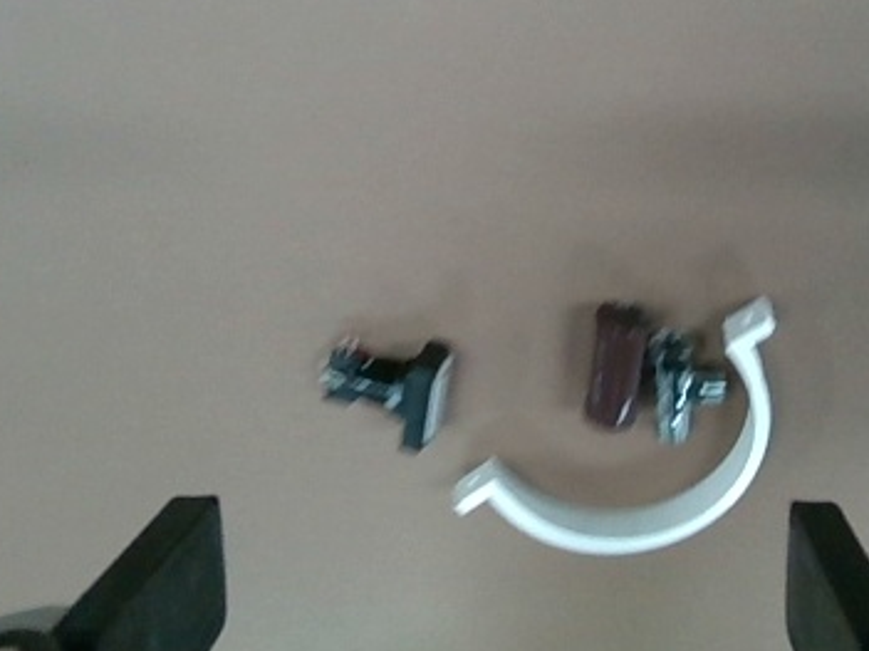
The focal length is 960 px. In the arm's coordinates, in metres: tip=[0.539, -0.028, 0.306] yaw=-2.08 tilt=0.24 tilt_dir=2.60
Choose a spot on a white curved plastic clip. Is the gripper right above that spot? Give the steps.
White curved plastic clip: pixel (565, 525)
Where the gripper would land: (546, 108)
Gap right in the picture ≈ 0.005 m
Gap up in the picture ≈ -0.239 m
Picture right, in the arm's axes = (cos(yaw), sin(yaw)) = (cos(-2.08), sin(-2.08)) = (-0.487, -0.873)
Picture up, in the arm's axes = (-sin(yaw), cos(yaw)) = (0.873, -0.487)
Move = gap right × picture right + gap up × picture up = 0.005 × (-0.487, -0.873) + (-0.239) × (0.873, -0.487) = (-0.211, 0.112) m
New position = tip + move = (0.539, -0.028) + (-0.211, 0.112) = (0.328, 0.084) m
Length of the move = √((-0.211)² + 0.112²) = 0.239 m
Lined up (within 0.02 m)? 0.239 ≥ 0.02, so no
